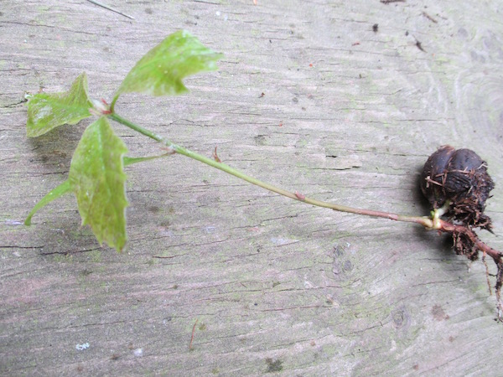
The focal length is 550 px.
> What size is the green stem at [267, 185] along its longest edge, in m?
0.096 metres
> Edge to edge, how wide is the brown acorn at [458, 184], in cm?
2.3 centimetres
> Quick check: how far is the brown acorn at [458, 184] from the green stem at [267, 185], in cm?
6.6 centimetres
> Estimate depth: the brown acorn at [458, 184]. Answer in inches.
7.1 inches
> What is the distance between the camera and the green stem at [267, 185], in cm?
16.3 centimetres
